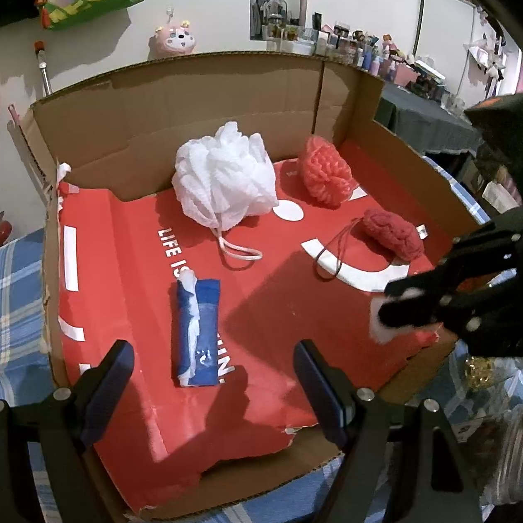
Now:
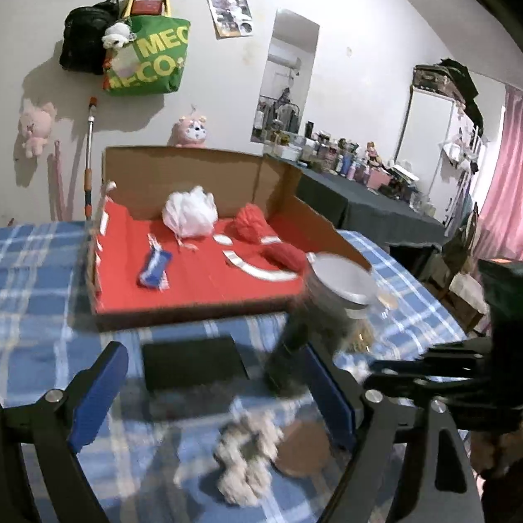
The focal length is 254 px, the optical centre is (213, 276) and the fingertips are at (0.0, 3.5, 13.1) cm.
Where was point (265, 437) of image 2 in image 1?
out of view
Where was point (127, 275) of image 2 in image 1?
[147, 361]
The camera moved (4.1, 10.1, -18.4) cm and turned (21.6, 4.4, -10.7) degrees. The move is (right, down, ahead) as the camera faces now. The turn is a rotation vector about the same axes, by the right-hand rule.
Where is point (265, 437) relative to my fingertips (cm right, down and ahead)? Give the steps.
In image 1: out of view, so can't triangulate
Estimated depth ≈ 15.9 cm
Right of the camera ≈ 3.9 cm
Down from the camera ≈ 12.0 cm
From the fingertips = (right, down, depth) - fingertips = (3.9, 12.0, 15.9) - (0.0, 3.5, 13.1) = (3.9, 8.5, 2.8) cm
Between the fingers? no
